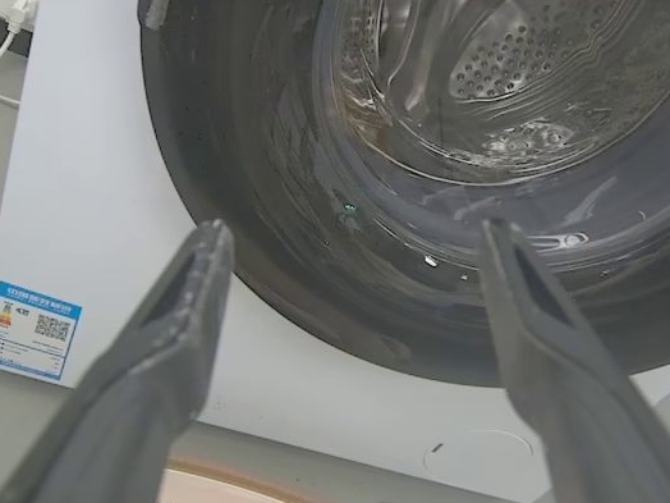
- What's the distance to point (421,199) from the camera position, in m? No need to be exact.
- 0.48 m
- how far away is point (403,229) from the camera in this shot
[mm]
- 471 mm
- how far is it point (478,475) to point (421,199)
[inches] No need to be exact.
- 15 in
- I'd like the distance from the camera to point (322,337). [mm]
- 501 mm
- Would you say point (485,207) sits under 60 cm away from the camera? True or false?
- true
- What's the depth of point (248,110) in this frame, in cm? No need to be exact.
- 39 cm
